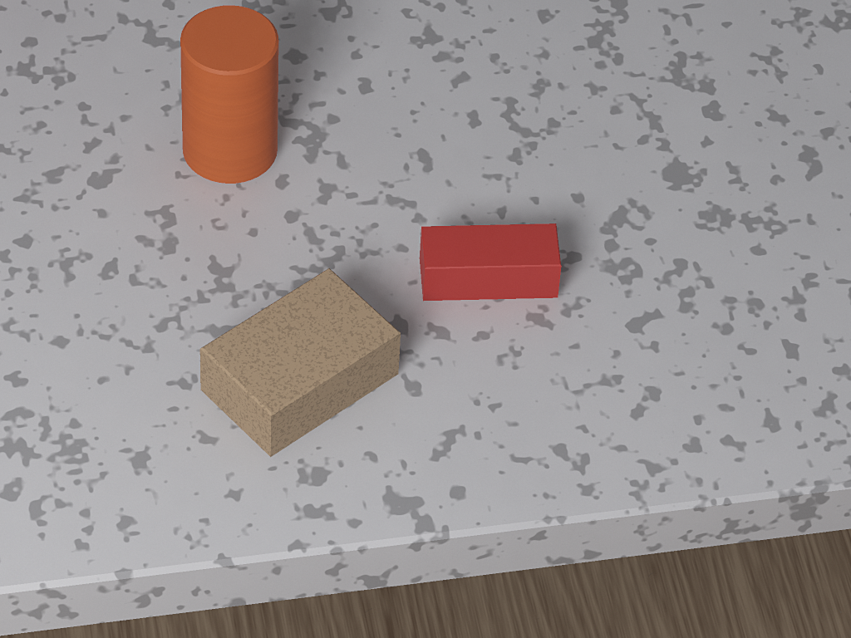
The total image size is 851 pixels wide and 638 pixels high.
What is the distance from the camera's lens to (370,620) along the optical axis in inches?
82.50

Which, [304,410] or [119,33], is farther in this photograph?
[119,33]

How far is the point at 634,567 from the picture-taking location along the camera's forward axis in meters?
2.129

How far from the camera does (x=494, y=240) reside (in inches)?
53.30

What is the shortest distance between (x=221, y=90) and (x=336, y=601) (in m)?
0.796

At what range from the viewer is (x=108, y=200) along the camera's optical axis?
4.548ft

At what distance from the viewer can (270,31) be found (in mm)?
1360

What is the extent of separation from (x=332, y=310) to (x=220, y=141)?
0.098m

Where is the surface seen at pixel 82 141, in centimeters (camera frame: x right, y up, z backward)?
(-13.9, 7.2, -140.6)

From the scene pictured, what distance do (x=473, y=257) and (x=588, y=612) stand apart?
788mm

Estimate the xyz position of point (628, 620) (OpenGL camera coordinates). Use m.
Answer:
(0.123, -0.183, -2.103)

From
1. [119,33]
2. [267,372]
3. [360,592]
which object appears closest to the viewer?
[267,372]

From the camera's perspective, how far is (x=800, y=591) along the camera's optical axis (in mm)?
2122

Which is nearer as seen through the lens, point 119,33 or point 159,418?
point 159,418

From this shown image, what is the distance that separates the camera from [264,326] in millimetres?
1313

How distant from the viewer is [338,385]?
1.307 meters

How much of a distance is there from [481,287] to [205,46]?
0.143 metres

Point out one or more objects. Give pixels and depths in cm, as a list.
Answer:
- box (299, 361): 130.2 cm
